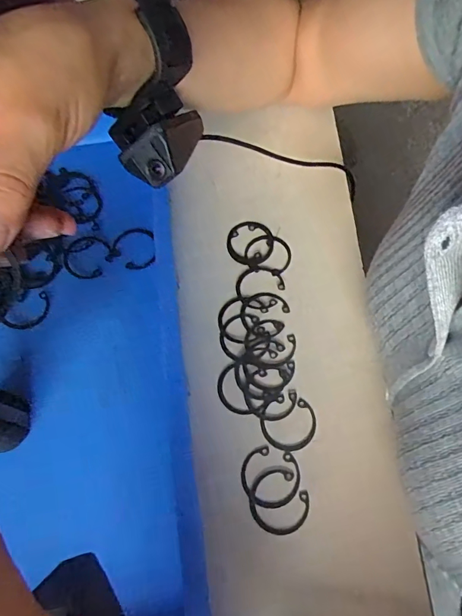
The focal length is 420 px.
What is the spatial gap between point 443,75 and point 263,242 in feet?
0.51

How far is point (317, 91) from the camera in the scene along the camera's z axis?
0.32 m

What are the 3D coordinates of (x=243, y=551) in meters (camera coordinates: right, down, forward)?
(0.007, 0.143, 0.247)

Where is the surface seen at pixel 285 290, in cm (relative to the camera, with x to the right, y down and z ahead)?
(4.1, -1.3, 31.4)

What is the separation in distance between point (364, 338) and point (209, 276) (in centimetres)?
12.2

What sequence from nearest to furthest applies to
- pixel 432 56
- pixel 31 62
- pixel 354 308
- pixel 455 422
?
1. pixel 31 62
2. pixel 455 422
3. pixel 432 56
4. pixel 354 308

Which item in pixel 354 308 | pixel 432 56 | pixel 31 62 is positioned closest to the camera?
pixel 31 62

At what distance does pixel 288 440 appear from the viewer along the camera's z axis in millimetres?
272

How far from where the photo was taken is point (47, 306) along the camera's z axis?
310mm

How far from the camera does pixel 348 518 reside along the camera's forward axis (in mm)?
250

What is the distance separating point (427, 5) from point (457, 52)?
0.03 m

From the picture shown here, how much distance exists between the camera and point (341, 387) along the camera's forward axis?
283 millimetres

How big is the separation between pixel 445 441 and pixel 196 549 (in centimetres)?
15.5

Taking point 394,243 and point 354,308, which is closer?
point 394,243

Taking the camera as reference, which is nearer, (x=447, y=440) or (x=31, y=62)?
(x=31, y=62)

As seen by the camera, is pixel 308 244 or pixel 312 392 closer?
pixel 312 392

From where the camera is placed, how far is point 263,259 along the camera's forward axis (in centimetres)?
32.6

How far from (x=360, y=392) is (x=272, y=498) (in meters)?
0.09

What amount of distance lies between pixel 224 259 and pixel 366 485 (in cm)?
18.4

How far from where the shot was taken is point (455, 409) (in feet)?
0.64

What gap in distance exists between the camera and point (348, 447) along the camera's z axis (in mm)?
267

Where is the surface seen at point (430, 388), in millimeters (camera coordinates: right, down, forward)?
(102, 41, 214)

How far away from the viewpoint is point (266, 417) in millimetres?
278
